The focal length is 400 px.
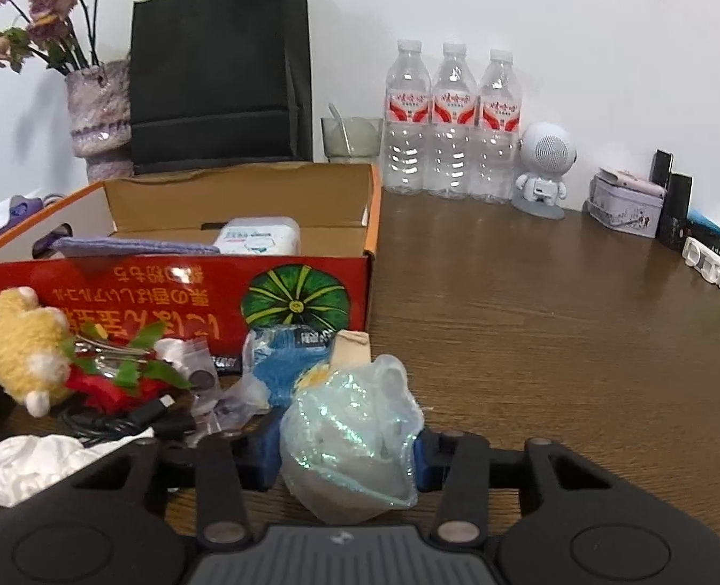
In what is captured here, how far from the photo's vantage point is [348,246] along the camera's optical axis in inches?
15.01

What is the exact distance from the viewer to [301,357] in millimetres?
201

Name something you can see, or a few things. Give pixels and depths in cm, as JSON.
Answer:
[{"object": "wipes pack", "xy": [259, 235], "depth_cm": 28.6}, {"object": "cloth", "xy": [128, 245], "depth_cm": 19.3}]

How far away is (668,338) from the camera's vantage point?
26.1 centimetres

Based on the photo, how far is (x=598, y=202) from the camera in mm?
526

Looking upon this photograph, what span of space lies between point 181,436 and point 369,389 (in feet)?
0.35

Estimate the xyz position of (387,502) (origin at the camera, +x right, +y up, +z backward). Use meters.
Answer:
(0.008, -0.058, -0.099)

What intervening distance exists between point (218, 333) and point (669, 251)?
59.3 cm

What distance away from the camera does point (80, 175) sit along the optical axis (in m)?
0.65

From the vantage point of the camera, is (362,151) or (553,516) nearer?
(553,516)

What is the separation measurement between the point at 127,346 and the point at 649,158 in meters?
0.73

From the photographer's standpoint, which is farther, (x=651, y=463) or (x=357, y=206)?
(x=357, y=206)

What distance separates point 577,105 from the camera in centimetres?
49.4

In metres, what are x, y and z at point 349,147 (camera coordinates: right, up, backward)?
(-0.014, 0.207, -0.543)

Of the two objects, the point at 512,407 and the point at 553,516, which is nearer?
the point at 553,516

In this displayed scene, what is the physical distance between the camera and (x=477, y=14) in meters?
0.45

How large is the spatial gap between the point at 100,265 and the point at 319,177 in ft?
0.82

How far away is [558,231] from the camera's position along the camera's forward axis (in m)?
0.47
